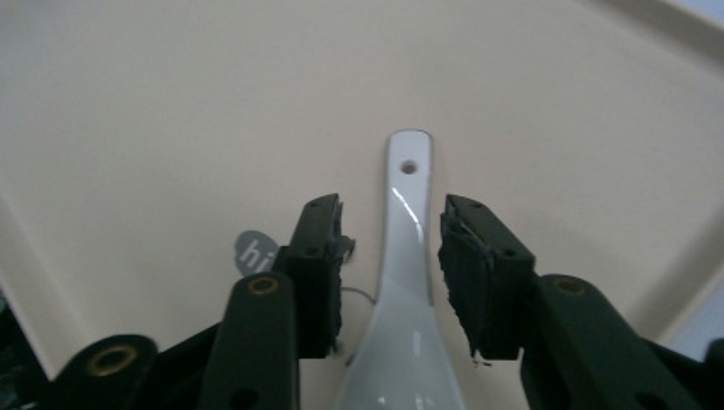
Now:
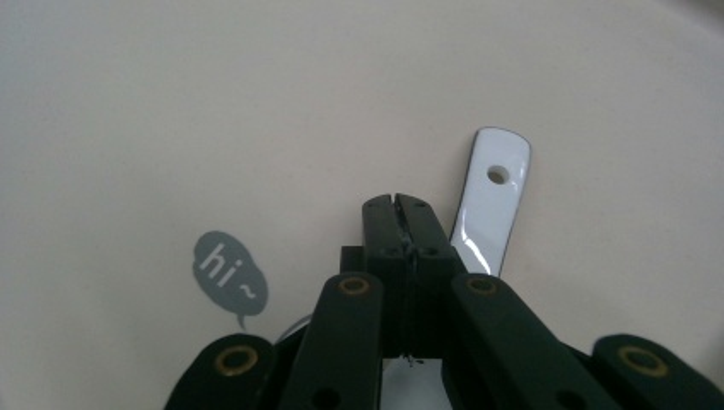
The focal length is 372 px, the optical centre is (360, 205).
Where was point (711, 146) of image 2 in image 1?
[648, 139]
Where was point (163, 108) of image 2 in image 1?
[200, 132]
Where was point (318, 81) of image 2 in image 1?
[325, 102]
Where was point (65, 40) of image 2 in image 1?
[116, 79]
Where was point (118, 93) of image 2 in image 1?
[163, 121]
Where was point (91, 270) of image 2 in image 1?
[155, 266]
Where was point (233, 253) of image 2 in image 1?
[265, 247]
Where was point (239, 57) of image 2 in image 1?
[259, 85]
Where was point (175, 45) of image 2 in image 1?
[205, 78]
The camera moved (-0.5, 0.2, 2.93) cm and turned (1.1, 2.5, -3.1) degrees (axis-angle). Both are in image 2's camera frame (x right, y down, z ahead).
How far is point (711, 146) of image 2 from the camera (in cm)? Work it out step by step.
In image 1: (648, 139)
Lens distortion: small
With the camera's turn undone = (648, 139) rotated by (-1.1, -2.5, 3.1) degrees = (625, 163)
Parallax in x = 625 - 711 = -86 px
Pixels from centre = 625 - 360 = 265 px
Depth = (focal length * move right - pixels from centre * move ahead) / parallax = (372 * (-0.5) - 265 * 2.93) / (-86) = (-186 - 776.45) / (-86) = -962.45 / (-86) = 11.2 cm
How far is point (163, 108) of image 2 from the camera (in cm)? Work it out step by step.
In image 1: (200, 132)
Lens distortion: small
With the camera's turn undone = (200, 132) rotated by (-1.1, -2.5, 3.1) degrees = (185, 129)
Parallax in x = 185 - 163 = 22 px
Pixels from centre = 185 - 360 = -175 px
Depth = (focal length * move right - pixels from centre * move ahead) / parallax = (372 * (-0.5) - (-175) * 2.93) / 22 = (-186 - (-512.75)) / 22 = 326.75 / 22 = 14.9 cm
